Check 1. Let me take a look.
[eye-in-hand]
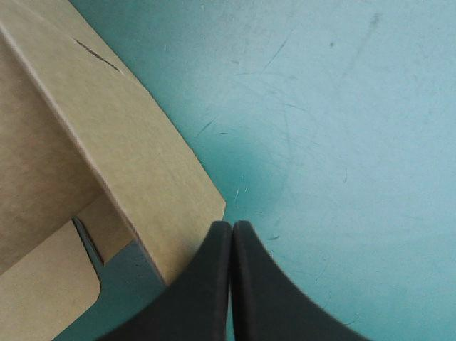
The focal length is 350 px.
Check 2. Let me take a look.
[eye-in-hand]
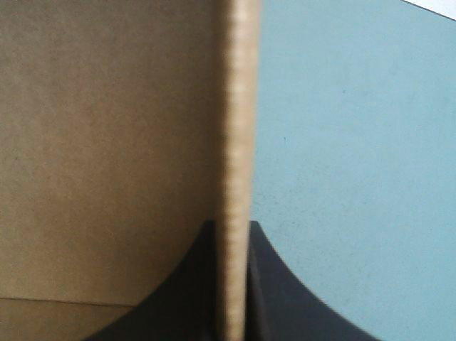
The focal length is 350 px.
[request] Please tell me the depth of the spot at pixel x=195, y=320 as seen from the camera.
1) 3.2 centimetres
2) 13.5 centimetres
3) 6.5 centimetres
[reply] 3) 6.5 centimetres
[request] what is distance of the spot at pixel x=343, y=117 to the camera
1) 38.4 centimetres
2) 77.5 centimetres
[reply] 1) 38.4 centimetres
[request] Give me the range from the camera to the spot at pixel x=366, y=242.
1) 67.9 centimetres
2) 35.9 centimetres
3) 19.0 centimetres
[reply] 2) 35.9 centimetres
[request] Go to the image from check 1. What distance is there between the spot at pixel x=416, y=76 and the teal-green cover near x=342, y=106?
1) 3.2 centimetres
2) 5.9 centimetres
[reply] 2) 5.9 centimetres
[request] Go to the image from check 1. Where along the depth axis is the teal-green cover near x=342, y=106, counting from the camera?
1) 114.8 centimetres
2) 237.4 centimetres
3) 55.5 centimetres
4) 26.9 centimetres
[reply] 4) 26.9 centimetres
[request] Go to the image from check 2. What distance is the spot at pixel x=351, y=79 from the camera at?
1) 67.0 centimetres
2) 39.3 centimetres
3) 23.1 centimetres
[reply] 2) 39.3 centimetres
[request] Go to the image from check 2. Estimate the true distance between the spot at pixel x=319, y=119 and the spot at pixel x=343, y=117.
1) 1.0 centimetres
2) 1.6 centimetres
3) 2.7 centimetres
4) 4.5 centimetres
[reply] 3) 2.7 centimetres
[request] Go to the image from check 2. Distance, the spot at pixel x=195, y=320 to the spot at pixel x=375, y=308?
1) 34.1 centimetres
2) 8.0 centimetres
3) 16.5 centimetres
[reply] 1) 34.1 centimetres
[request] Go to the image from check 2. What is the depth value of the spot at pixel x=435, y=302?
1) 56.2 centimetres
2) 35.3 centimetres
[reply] 2) 35.3 centimetres
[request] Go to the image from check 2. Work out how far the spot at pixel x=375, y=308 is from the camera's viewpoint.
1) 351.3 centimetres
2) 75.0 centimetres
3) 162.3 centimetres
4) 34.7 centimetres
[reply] 4) 34.7 centimetres
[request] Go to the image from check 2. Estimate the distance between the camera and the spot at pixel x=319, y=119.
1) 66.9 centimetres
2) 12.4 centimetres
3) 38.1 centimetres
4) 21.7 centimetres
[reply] 3) 38.1 centimetres
